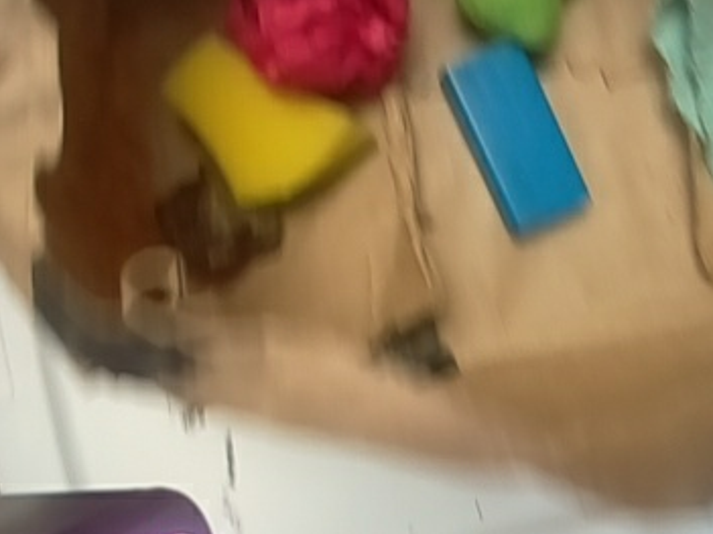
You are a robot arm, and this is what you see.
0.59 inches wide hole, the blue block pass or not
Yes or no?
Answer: No.
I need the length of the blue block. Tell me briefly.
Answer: Looks like 2.5 inches.
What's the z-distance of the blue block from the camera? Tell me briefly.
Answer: I'd estimate 9.1 inches.
